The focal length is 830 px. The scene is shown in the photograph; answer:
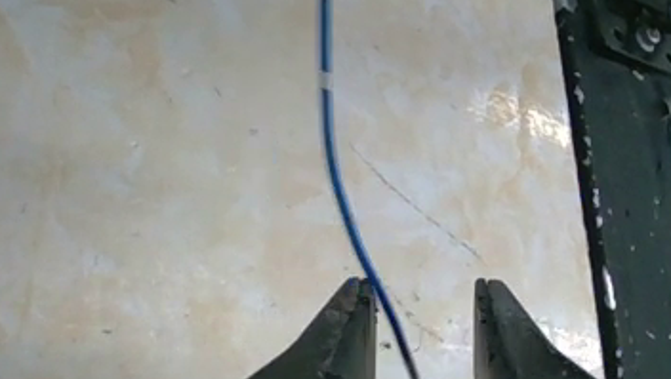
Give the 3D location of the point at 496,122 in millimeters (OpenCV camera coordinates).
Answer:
(68, -28, 342)

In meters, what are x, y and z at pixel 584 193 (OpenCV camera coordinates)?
(0.112, 0.002, 0.360)

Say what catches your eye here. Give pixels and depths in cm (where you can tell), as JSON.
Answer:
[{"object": "black base rail", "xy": [641, 214], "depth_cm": 36.9}, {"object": "cable", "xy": [326, 23]}]

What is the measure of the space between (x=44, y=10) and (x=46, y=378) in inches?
4.24

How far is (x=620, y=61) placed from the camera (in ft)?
1.328

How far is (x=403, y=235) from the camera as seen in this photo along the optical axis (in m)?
0.293

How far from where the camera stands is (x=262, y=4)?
298mm

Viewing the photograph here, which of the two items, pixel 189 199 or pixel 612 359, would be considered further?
pixel 612 359

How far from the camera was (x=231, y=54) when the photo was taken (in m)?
0.282

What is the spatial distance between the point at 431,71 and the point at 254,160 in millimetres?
97

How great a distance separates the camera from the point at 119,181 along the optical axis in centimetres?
24.4

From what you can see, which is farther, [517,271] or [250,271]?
[517,271]

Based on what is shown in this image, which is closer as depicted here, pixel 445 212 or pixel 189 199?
pixel 189 199

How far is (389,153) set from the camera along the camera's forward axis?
0.303 m

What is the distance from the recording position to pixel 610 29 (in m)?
0.399

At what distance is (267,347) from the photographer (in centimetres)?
24.9

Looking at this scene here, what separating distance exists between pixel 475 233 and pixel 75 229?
0.147 metres

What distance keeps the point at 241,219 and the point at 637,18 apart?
0.259 m
